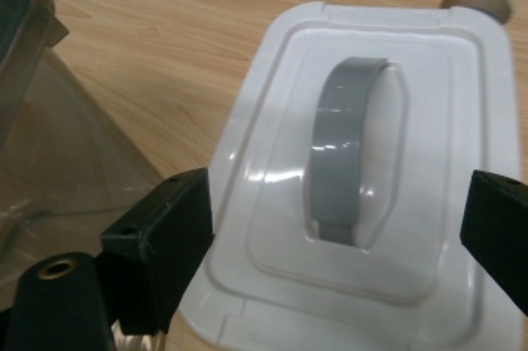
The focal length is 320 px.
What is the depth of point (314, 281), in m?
0.17
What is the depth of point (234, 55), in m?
0.25
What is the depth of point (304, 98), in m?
0.22
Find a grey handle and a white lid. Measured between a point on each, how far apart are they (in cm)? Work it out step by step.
Grey handle: pixel (336, 139), depth: about 15.1 cm
White lid: pixel (290, 290), depth: about 16.8 cm
Offset in the image plane: about 8.0 cm
Depth offset = 16.8 - 15.1 = 1.7 cm
Straight-line distance = sqrt(offset in the image plane^2 + depth offset^2) = sqrt(8.0^2 + 1.7^2) = 8.2 cm
